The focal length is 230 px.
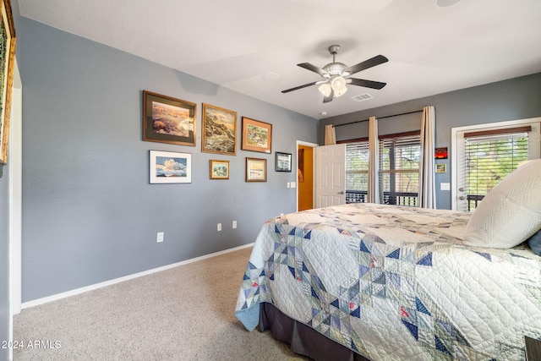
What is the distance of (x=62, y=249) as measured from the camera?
7.45 feet

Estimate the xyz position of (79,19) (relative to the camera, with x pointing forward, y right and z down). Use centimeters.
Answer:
(214, -180, -151)

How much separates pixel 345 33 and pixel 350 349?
8.69ft

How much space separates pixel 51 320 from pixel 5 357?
2.44 ft

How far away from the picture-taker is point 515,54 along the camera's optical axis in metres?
2.64

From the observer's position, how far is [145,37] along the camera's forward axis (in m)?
2.40

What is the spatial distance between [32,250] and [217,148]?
2313 millimetres

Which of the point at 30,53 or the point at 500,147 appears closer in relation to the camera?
the point at 30,53

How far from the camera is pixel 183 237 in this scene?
10.4 feet

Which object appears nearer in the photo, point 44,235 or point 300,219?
point 300,219

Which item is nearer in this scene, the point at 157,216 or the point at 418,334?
the point at 418,334

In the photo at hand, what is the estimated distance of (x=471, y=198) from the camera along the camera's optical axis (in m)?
3.59

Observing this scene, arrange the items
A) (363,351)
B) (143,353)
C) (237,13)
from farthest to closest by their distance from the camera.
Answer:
(237,13) > (143,353) > (363,351)

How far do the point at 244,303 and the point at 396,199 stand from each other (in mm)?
3781

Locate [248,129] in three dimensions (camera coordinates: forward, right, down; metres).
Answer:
(4.00, -0.39, -0.89)

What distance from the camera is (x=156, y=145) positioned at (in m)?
2.92

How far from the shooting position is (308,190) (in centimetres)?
637

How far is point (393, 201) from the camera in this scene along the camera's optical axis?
4.39m

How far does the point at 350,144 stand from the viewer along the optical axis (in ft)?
16.4

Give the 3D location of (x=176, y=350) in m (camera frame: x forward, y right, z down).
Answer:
(1.57, -0.65, 1.17)

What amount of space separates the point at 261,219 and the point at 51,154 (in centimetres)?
301

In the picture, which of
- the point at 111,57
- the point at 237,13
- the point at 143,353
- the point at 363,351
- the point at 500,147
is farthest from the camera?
the point at 500,147

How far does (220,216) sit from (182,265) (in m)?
0.87
